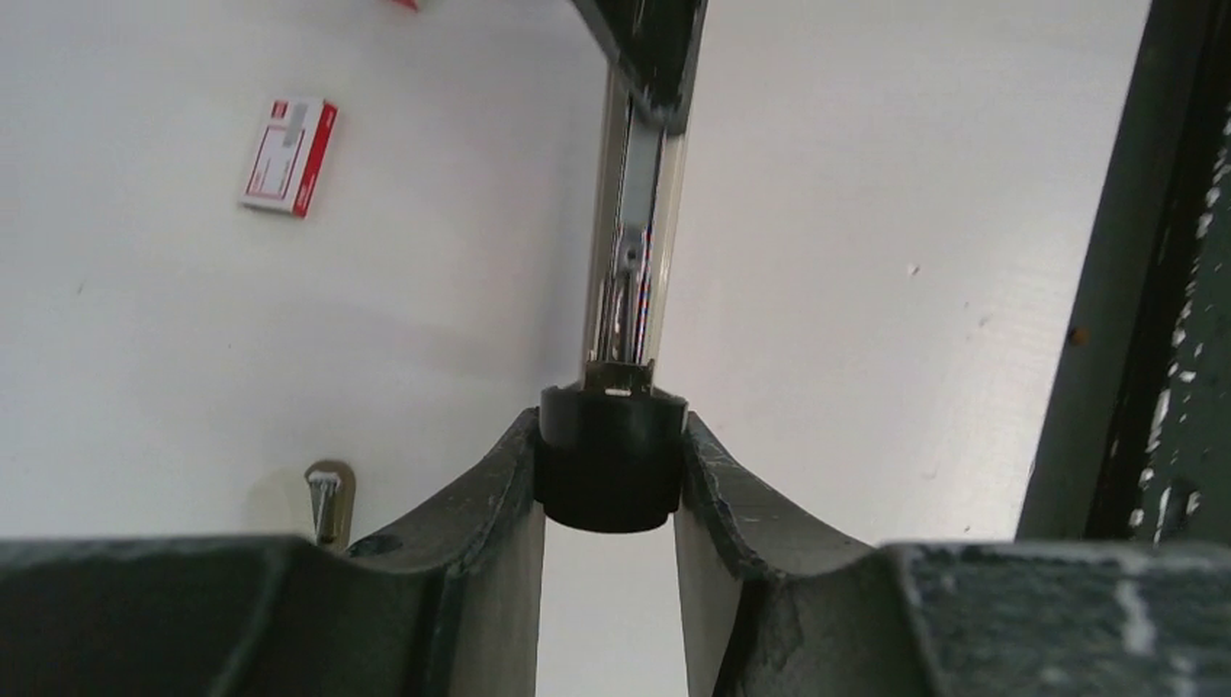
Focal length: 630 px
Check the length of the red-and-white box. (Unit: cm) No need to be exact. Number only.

7

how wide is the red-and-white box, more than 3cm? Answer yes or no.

yes

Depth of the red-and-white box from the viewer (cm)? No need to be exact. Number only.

35

